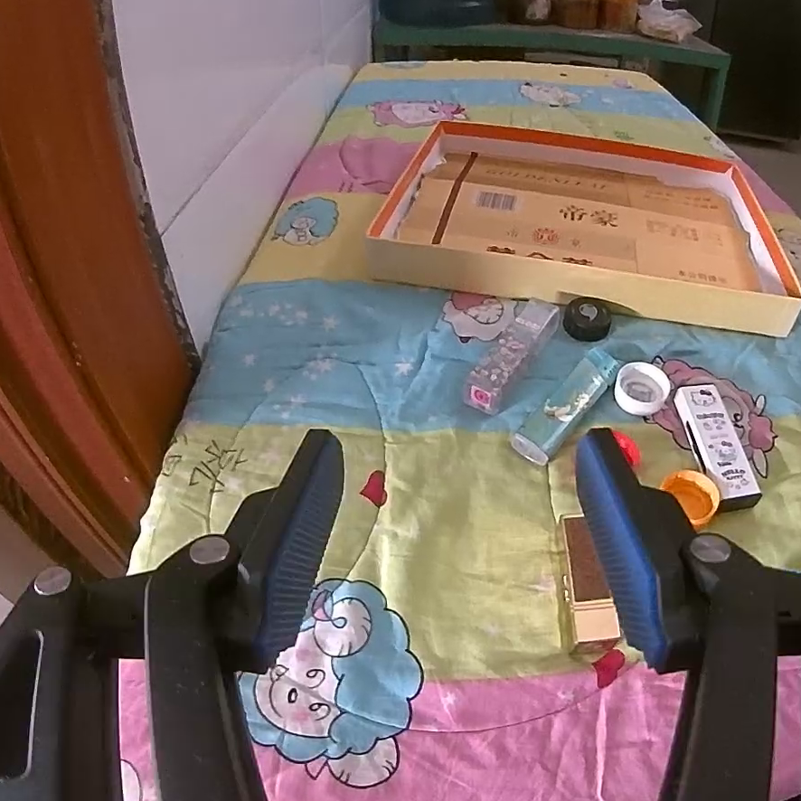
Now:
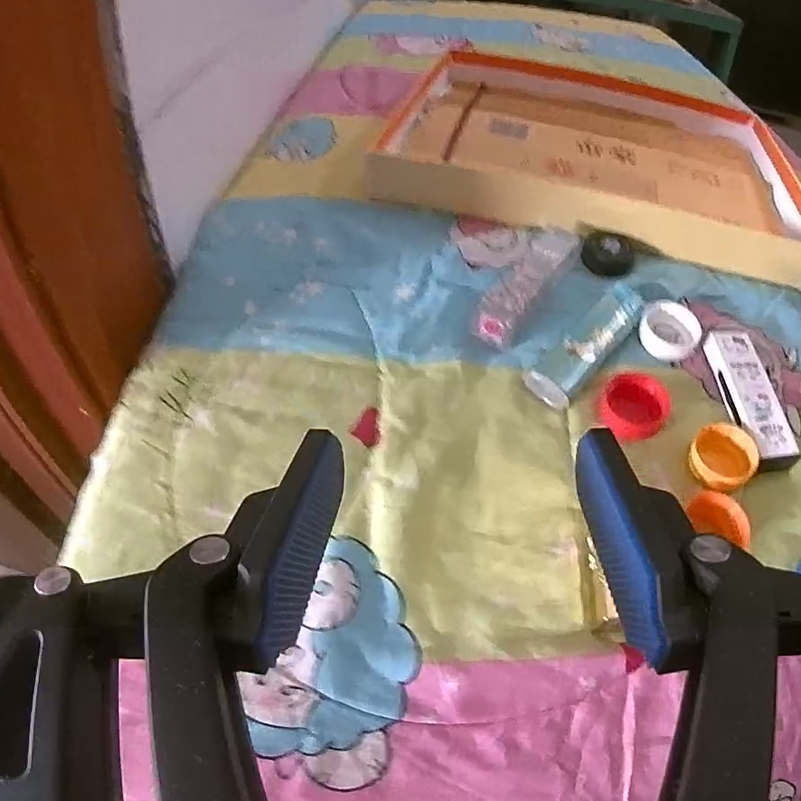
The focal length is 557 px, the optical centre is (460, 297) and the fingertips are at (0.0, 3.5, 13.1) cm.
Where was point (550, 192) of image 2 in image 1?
[533, 265]
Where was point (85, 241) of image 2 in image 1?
[121, 333]
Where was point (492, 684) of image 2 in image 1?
[484, 699]
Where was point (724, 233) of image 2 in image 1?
[695, 291]
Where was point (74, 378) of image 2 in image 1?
[116, 448]
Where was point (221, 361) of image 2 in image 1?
[246, 434]
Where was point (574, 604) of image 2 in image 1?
[553, 631]
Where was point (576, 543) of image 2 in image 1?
[555, 580]
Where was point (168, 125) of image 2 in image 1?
[186, 219]
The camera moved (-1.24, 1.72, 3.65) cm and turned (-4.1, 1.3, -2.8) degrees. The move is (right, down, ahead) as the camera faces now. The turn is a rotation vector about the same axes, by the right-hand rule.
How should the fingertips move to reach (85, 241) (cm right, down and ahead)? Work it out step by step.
Match in image 1: (121, 333)
Lens distortion: too large to triangulate
Depth by eye: about 19.8 cm
Right of the camera: about -16.0 cm
Down from the camera: about -2.4 cm
From the fingertips = (right, down, depth) - fingertips = (-16.0, -2.4, 19.8) - (0.0, 3.5, 13.1) = (-16.0, -5.9, 6.7) cm
Between the fingers? no
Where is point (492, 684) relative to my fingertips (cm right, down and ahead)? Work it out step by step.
Match in image 1: (484, 699)
Lens distortion: too large to triangulate
Depth by eye: about 14.4 cm
Right of the camera: about 1.0 cm
Down from the camera: about 12.2 cm
From the fingertips = (right, down, depth) - fingertips = (1.0, 12.2, 14.4) - (0.0, 3.5, 13.1) = (1.0, 8.7, 1.3) cm
Between the fingers? no
